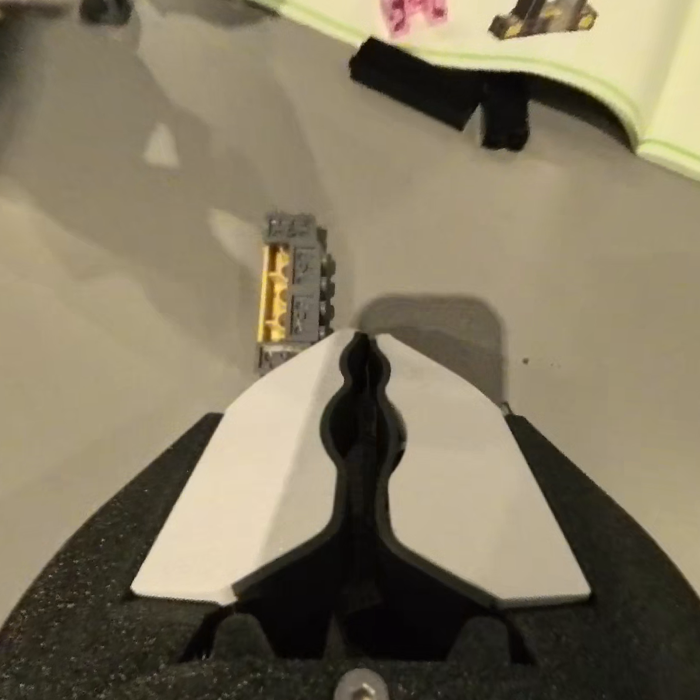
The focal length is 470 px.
- What depth does the camera see the surface at (x=117, y=118) at? Use inches. Return JSON.
- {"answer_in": 7.1}
- What's the depth to the open instruction booklet at (x=657, y=10)? Use inches. Return JSON.
- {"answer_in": 7.2}
- Let me know whether the surface at (x=16, y=437) is farther from the camera than 8.3 inches. Return JSON.
- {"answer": false}
- I'm checking: the surface at (x=429, y=346) further than 2.6 inches from the camera? Return JSON.
- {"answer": true}
- Find the depth of the surface at (x=224, y=176). Use inches. Return JSON.
- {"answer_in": 6.8}
- What's the depth of the surface at (x=366, y=6) in this frame? Use inches. Return JSON.
- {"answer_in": 7.9}
- What's the camera's distance to the surface at (x=53, y=298)? Use inches. Return JSON.
- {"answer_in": 6.2}
- Estimate the distance from the camera to the surface at (x=170, y=301). Use inches. Return JSON.
- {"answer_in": 6.2}
